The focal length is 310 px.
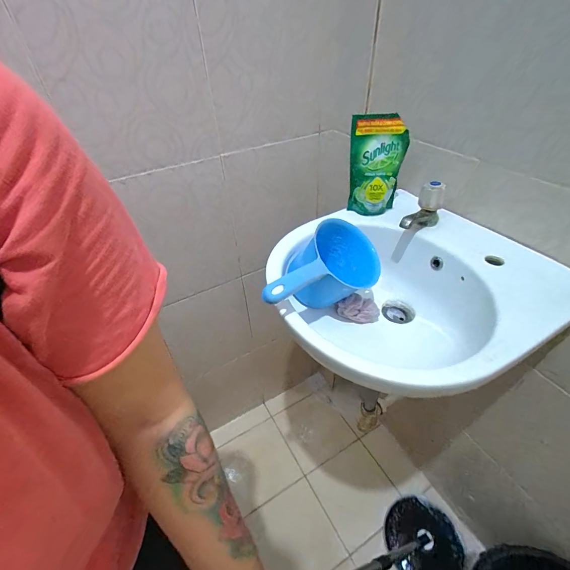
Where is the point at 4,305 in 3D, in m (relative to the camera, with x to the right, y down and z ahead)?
(-0.149, 0.011, 0.163)

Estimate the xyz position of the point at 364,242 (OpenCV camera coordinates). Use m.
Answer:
(0.144, -0.077, 0.557)

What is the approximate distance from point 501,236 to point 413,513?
922 mm

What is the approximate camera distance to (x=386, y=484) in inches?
41.60

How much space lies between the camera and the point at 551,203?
48.0 cm

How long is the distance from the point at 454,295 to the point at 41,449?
1.883 feet

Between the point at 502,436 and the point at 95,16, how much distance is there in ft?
3.612

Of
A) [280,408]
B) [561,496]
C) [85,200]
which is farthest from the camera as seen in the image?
[280,408]

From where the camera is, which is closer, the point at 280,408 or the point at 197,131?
the point at 197,131

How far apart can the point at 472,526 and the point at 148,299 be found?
1.245 m

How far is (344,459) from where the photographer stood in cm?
112.7

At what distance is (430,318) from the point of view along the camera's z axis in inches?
22.52

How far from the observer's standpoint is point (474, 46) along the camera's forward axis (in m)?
0.400

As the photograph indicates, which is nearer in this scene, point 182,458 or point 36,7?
point 182,458

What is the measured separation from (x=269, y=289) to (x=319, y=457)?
3.172ft

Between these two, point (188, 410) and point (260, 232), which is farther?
point (260, 232)

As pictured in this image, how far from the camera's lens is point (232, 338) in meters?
0.889

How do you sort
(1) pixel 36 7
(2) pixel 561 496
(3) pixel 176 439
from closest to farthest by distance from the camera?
(3) pixel 176 439 → (1) pixel 36 7 → (2) pixel 561 496

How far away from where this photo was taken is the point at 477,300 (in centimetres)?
50.4

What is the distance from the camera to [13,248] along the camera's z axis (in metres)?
0.150

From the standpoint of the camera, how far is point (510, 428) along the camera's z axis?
68.9 centimetres

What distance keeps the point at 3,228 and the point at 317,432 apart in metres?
1.242

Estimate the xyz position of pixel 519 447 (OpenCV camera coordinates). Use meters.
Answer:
(0.526, 0.363, 0.689)
